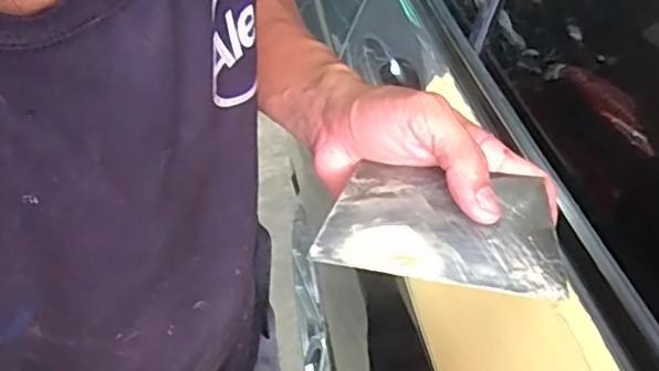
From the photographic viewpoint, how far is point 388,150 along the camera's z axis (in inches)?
13.72

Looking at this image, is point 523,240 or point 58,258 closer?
point 58,258

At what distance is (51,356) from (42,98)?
0.434 feet

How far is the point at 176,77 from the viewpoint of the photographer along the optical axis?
0.28 meters

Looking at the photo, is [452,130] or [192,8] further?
[452,130]

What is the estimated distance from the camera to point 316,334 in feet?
4.42

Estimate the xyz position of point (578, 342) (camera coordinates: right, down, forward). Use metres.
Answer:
(0.149, 0.094, 0.381)

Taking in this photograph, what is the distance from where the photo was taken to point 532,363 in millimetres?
403

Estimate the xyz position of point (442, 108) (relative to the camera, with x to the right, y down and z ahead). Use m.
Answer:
(0.058, -0.040, 0.328)

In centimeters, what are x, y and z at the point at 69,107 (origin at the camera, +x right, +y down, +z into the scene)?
(-9.8, -2.9, 23.9)

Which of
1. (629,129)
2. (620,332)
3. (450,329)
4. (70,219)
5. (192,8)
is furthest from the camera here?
(629,129)

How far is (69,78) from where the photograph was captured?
0.23 m

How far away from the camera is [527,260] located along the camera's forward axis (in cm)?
30.6

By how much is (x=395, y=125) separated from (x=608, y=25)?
1231 mm

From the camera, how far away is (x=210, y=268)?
0.40m

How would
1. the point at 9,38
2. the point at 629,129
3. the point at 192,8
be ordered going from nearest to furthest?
the point at 9,38, the point at 192,8, the point at 629,129

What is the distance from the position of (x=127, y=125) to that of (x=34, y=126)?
0.149 ft

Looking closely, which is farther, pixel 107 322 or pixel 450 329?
pixel 450 329

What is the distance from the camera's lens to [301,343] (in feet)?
4.78

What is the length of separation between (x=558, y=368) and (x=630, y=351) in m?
0.05

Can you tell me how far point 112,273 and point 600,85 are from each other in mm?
973

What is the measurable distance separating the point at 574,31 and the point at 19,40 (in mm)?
1219

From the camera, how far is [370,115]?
34.5 centimetres
